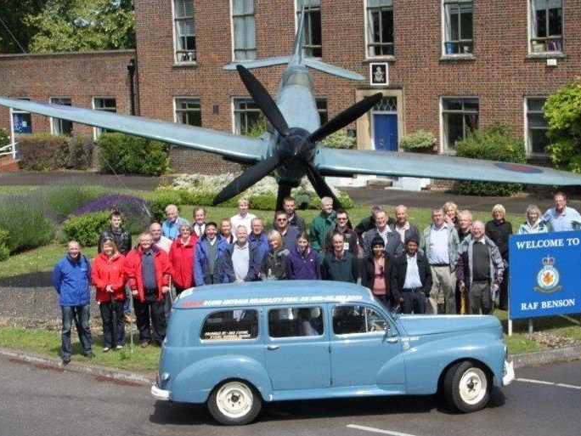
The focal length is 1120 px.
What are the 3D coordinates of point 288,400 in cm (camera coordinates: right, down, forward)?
(-2, 202, 1238)

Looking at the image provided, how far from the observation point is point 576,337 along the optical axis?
15.3 metres

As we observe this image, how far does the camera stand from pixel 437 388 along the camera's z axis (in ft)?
40.4

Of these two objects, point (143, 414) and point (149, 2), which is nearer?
point (143, 414)

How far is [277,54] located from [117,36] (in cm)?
1589

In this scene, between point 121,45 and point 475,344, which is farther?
point 121,45

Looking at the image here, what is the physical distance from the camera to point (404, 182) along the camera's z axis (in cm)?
3429

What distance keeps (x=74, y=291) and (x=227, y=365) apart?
143 inches

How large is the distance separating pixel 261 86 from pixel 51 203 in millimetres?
7941

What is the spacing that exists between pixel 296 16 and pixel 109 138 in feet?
28.5

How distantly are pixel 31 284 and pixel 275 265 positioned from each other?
283 inches

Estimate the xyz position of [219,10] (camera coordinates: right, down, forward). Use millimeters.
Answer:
(-2515, -7352, 39700)

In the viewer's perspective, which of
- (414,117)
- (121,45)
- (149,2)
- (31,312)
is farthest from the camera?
(121,45)

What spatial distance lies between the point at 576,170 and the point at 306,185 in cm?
757

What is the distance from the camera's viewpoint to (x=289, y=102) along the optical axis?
22.6 meters

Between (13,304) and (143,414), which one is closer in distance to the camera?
(143,414)

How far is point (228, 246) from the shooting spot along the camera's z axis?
15586 millimetres

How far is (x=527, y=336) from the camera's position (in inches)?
607

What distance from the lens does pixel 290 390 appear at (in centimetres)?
1225

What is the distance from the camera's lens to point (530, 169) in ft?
69.1

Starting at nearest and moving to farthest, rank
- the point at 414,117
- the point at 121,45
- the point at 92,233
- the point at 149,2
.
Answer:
the point at 92,233 < the point at 414,117 < the point at 149,2 < the point at 121,45

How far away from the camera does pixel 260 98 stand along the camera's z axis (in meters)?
20.6

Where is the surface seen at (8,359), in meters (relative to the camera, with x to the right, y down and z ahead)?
(-3.96, 1.99, 15.81)
